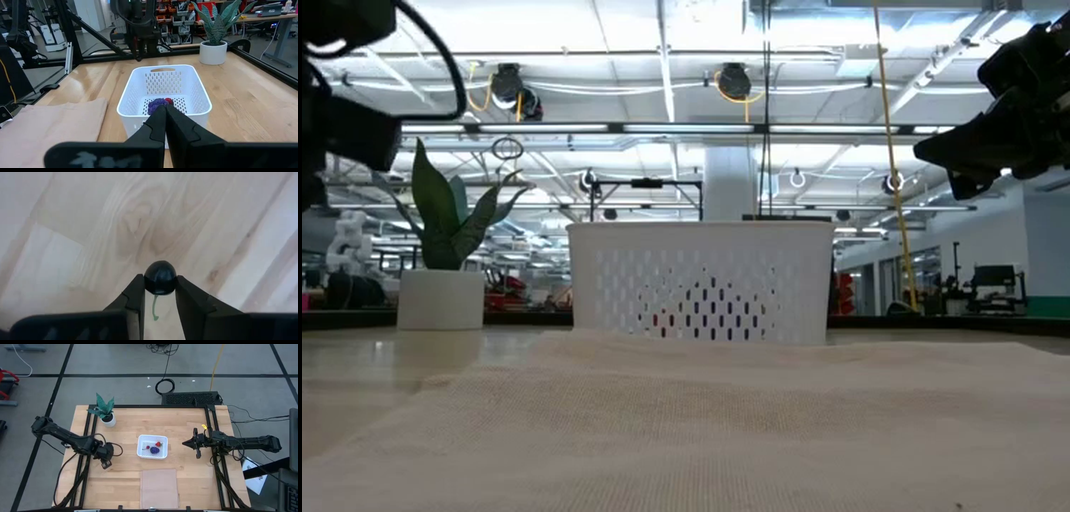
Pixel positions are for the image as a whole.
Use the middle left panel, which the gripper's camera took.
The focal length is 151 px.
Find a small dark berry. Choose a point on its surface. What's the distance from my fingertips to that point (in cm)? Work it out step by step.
Where the fingertips would meet: at (163, 283), depth ≈ 11.0 cm
Small dark berry: at (160, 277), depth ≈ 9.0 cm
Ahead = object depth - fingertip depth = 9.0 - 11.0 = -2.0 cm
Right of the fingertips ≈ -0.4 cm
Down from the fingertips ≈ -0.7 cm
Total distance = √(ahead² + right² + down²) = √((-2.0)² + (-0.4)² + (-0.7)²) = 2.2 cm
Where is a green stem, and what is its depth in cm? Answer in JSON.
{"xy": [155, 317], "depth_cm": 16.3}
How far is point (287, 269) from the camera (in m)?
0.170
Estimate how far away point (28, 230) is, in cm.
13.3
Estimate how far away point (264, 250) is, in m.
0.162
